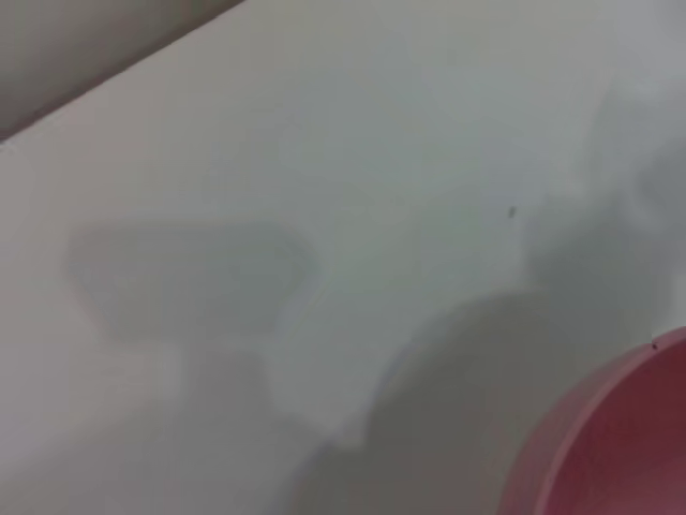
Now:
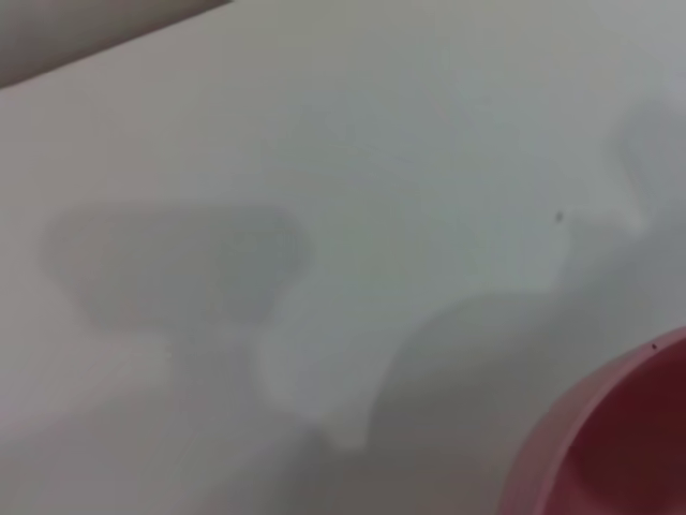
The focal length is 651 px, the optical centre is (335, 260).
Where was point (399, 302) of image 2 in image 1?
[365, 316]
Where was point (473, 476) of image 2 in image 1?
[457, 478]
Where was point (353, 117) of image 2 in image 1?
[298, 139]
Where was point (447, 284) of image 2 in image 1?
[410, 292]
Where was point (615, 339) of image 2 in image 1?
[582, 321]
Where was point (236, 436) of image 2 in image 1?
[221, 473]
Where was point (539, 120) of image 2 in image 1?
[483, 113]
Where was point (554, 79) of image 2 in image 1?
[493, 69]
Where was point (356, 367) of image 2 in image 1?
[330, 387]
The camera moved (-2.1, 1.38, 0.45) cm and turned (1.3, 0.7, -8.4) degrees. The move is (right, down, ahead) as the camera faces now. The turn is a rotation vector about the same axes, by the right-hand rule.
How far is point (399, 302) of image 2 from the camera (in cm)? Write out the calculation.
In image 1: (365, 316)
Lens distortion: small
Without the rotation = (365, 316) rotated by (-1.3, -0.7, 8.4) degrees = (348, 334)
Shift in x = 348 - 399 = -51 px
Pixels from centre = 348 - 335 = 13 px
Depth = (focal length × move right - pixels from centre × move ahead) / shift = (651 × (-2.1) - 13 × 0.45) / (-51) = (-1367.1 - 5.85) / (-51) = -1372.95 / (-51) = 26.9 cm
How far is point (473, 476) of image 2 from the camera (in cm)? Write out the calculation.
In image 1: (457, 478)
Lens distortion: small
Without the rotation = (457, 478) rotated by (-1.3, -0.7, 8.4) degrees = (415, 509)
Shift in x = 415 - 473 = -58 px
Pixels from centre = 415 - 335 = 80 px
Depth = (focal length × move right - pixels from centre × move ahead) / shift = (651 × (-2.1) - 80 × 0.45) / (-58) = (-1367.1 - 36) / (-58) = -1403.1 / (-58) = 24.2 cm
